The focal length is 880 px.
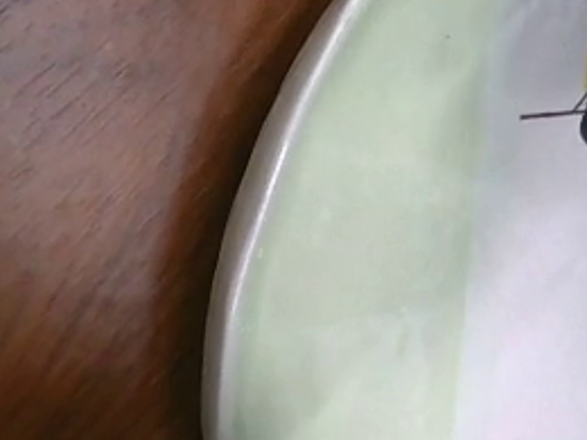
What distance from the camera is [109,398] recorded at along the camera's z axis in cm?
14.4

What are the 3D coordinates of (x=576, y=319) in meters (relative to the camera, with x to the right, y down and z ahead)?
(0.066, 0.023, 0.205)

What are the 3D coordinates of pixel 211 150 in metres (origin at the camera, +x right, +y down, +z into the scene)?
(-0.013, -0.011, 0.145)

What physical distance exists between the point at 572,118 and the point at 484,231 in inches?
1.20

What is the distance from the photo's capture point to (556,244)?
0.193 meters

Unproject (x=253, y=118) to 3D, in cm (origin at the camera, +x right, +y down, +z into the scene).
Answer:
(-0.7, -1.6, 14.9)

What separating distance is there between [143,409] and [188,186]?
39 mm

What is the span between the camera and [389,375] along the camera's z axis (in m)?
0.172

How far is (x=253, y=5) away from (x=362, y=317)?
5.8cm

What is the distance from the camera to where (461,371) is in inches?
7.27

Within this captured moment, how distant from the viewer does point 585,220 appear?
0.644 feet

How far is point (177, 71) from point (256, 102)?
0.051ft

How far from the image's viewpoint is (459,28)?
0.526 ft

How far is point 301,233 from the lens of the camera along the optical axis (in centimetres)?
14.9

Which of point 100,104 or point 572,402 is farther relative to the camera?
point 572,402

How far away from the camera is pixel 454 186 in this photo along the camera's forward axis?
0.556 feet

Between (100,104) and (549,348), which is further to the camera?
(549,348)

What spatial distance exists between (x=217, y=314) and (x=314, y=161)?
0.030 m

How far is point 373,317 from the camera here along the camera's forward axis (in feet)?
0.541

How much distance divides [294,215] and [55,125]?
4.1 cm
